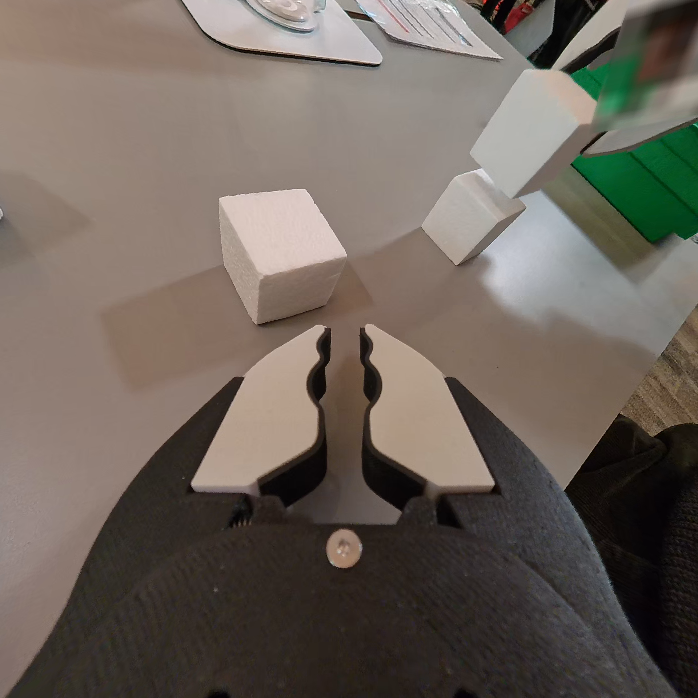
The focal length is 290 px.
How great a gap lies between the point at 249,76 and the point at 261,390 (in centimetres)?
33.4

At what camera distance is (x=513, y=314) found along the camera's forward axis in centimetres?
25.5

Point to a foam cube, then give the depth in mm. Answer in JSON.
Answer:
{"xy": [281, 257], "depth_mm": 140}

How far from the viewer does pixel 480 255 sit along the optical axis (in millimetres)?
276

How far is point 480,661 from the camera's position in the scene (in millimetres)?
39

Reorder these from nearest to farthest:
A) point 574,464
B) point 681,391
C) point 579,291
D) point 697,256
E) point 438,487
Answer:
point 438,487 < point 574,464 < point 579,291 < point 697,256 < point 681,391

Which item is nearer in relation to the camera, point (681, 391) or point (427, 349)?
point (427, 349)

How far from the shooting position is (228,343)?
0.164m

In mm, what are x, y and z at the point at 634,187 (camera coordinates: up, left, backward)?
(223, -392, -402)

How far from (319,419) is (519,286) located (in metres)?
0.269

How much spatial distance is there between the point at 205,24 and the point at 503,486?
1.443 ft

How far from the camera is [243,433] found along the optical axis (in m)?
0.075

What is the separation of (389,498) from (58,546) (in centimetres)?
13.0

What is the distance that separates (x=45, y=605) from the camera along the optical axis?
0.103 meters

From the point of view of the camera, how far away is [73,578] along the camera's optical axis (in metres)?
0.108

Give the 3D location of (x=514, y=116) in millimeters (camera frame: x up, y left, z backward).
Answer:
(143, -102, -181)

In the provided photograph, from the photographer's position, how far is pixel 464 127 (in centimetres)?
38.1

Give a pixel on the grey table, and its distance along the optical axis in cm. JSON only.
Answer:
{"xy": [151, 151], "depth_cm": 20.2}

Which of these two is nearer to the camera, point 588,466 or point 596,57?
point 596,57
